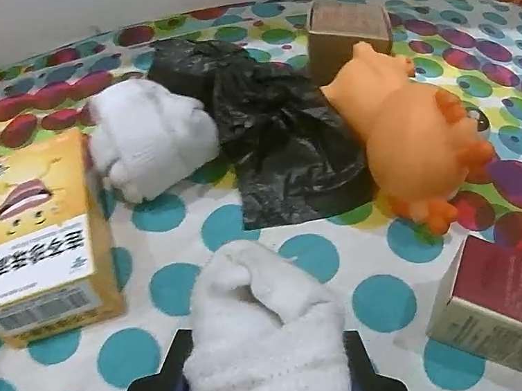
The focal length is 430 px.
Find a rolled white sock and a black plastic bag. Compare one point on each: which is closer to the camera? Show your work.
Rolled white sock: at (262, 345), depth ≈ 9.9 cm
Black plastic bag: at (277, 138), depth ≈ 17.9 cm
Compare the depths: 9.9 < 17.9
Closer: rolled white sock
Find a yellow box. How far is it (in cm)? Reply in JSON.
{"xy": [37, 239], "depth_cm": 14.1}
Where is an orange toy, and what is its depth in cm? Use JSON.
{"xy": [416, 138], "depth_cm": 14.6}
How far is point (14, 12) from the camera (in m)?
0.263
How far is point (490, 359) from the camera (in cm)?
13.5
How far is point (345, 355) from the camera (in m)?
0.102
